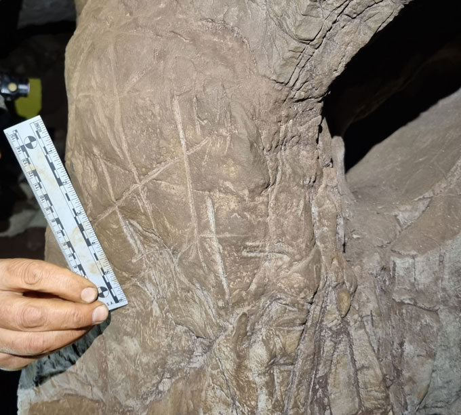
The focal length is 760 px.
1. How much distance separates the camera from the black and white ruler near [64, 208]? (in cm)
57.4
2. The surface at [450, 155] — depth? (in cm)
55.7
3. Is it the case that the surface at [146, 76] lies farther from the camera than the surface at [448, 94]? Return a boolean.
false
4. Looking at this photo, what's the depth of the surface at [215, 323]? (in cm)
51.3
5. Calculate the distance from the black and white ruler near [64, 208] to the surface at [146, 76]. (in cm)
12.9
